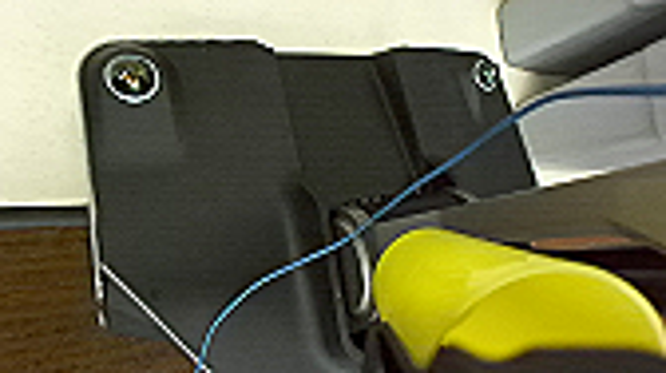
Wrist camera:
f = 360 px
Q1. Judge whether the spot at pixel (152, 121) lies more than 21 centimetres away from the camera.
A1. Yes.

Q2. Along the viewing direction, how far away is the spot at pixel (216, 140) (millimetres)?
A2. 416 millimetres.

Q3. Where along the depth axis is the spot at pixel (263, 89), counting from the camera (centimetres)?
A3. 45 centimetres.

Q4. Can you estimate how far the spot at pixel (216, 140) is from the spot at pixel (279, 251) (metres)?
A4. 0.15 metres.

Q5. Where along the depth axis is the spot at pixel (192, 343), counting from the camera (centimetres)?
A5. 35 centimetres.

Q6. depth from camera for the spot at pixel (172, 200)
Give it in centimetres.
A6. 39 centimetres.

